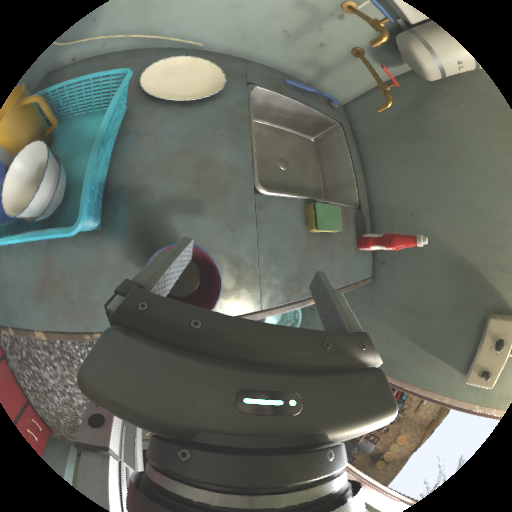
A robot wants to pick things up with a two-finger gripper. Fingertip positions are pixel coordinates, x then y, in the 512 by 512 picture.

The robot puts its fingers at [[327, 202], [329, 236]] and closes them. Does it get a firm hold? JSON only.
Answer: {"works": true}

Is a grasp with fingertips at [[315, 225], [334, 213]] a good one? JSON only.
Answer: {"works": false, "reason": "finger_hits_object"}

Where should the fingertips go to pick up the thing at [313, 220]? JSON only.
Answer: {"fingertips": [[321, 201], [326, 236]]}

